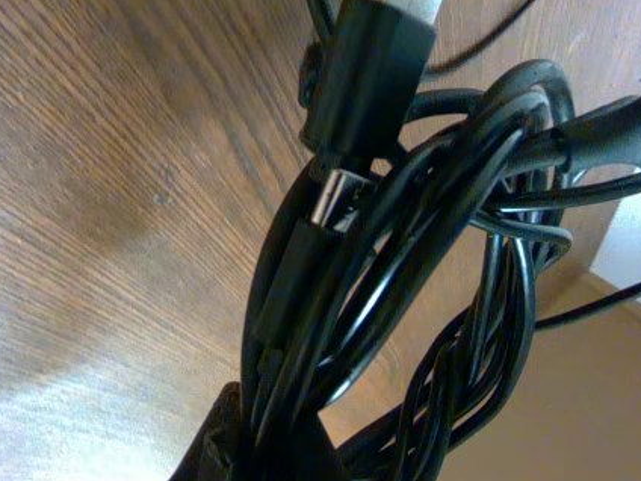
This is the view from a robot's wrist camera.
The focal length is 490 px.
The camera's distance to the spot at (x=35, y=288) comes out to 16.2cm.
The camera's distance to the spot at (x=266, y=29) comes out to 16.1cm.
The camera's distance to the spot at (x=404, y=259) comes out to 8.9cm.
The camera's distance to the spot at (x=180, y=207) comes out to 18.4cm.
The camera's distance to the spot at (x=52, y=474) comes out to 23.5cm.
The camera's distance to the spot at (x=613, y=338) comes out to 89.1cm.
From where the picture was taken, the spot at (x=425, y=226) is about 8.8cm away.
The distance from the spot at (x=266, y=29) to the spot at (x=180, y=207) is 7.2cm.
